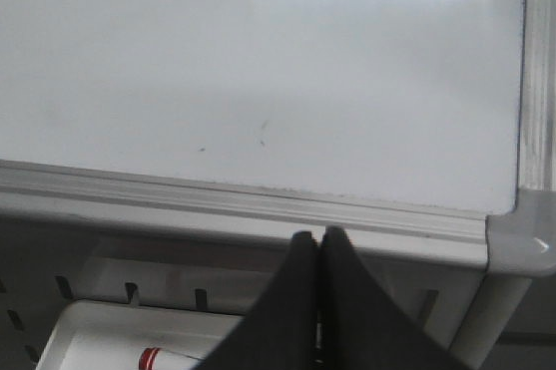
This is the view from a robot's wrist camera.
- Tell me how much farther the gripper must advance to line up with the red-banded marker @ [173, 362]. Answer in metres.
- approx. 0.124 m
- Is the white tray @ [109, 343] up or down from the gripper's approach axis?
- down
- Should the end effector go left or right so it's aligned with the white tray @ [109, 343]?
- left
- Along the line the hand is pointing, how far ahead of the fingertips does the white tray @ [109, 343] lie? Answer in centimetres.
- approx. 13.4 cm
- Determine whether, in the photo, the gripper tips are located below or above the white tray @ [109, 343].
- above
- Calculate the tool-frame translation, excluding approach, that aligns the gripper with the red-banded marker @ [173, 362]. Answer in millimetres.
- 85 mm to the left / 154 mm down
